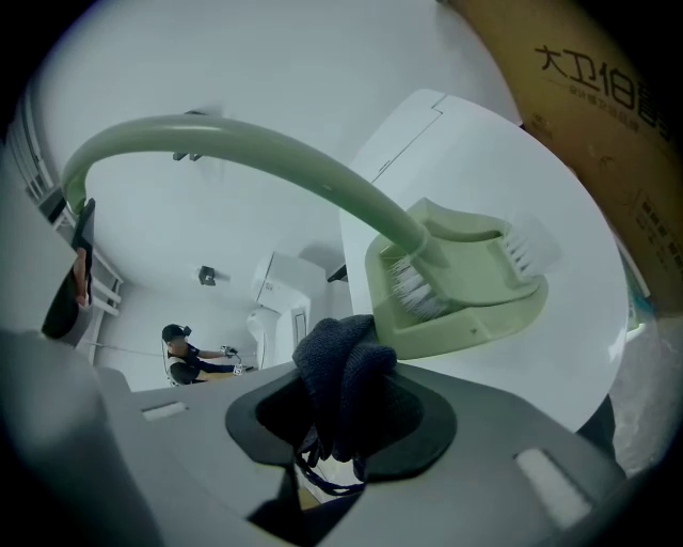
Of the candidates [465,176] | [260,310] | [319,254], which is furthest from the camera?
[260,310]

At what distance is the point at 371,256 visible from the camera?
0.13 metres

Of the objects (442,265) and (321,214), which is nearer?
(442,265)

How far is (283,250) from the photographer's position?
1029mm

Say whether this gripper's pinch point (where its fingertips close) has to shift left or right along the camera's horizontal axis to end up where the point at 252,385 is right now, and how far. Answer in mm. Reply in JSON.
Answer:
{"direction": "left", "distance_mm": 35}

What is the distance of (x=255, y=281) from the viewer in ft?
2.59

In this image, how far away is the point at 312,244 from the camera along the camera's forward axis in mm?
987

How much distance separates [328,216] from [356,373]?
2.698 feet

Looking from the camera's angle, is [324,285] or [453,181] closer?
[453,181]

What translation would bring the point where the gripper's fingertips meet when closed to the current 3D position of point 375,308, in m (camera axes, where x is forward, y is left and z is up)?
(0.007, -0.031, 0.032)

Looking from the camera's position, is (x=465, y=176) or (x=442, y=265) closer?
(x=442, y=265)

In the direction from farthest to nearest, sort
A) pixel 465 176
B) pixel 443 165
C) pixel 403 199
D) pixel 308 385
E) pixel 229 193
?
pixel 229 193
pixel 403 199
pixel 443 165
pixel 465 176
pixel 308 385

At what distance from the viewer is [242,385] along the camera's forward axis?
2.39 inches

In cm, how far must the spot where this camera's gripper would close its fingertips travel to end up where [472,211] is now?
22.2

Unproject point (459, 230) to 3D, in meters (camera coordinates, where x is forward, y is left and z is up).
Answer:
(0.101, -0.087, 0.036)

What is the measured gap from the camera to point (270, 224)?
0.83 meters

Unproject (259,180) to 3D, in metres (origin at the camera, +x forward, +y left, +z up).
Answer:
(0.594, 0.355, 0.429)

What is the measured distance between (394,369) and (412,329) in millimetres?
25

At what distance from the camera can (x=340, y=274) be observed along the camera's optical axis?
1.29m

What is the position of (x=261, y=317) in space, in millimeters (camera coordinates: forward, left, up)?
(1578, 840, -415)

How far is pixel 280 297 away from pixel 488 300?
89.6 centimetres

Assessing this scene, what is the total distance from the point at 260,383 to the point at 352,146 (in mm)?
702

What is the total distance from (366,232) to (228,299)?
209.5 cm

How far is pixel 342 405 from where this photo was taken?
73mm

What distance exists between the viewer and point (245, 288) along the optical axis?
1517mm

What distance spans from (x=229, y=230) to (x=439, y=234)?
1069mm

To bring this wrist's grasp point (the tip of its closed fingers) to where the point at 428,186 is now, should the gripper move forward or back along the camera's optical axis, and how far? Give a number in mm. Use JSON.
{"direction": "forward", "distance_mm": 111}
